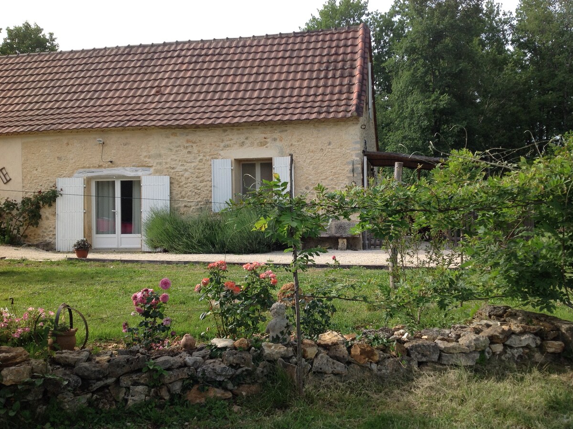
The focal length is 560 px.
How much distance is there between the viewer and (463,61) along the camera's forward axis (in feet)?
67.5

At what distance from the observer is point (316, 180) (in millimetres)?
11883

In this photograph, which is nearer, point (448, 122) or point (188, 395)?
point (188, 395)

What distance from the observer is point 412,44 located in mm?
20404

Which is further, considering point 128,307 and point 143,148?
point 143,148

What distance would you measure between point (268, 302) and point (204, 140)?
8.56m

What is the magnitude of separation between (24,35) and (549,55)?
22.8 m

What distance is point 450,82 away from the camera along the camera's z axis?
67.5 ft

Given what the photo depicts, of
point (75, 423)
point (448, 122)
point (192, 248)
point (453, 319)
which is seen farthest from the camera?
point (448, 122)

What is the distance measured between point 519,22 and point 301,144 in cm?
1783

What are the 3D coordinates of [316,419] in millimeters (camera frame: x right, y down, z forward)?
(183, 1242, 3404)

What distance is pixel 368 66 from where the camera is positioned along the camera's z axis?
13.3m

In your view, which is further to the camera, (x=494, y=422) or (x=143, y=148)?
(x=143, y=148)

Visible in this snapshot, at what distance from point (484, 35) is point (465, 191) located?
24.7 m

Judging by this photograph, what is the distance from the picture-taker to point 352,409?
3.51 meters

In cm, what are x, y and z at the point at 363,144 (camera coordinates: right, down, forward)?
(172, -155, 1250)

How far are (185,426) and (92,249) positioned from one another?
10374 millimetres

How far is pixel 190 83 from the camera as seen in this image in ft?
43.6

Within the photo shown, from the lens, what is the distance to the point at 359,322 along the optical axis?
5.01 m

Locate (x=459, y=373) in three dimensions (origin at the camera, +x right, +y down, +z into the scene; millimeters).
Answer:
(1190, 1095, 3871)

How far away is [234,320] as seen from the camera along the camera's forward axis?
417 cm

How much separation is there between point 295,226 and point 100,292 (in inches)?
154

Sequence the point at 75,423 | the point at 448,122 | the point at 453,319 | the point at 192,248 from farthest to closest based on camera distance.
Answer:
the point at 448,122, the point at 192,248, the point at 453,319, the point at 75,423
